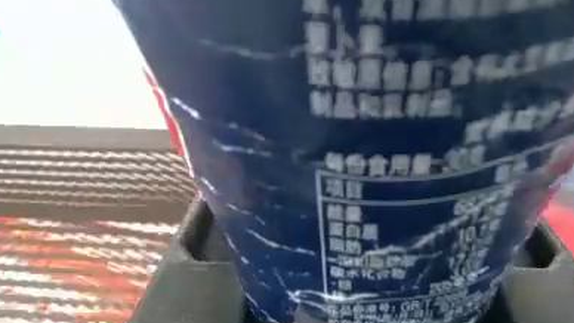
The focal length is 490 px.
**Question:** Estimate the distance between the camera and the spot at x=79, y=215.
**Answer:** 377 mm

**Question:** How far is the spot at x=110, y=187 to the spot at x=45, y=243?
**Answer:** 71 mm

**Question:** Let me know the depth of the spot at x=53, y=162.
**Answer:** 355 mm

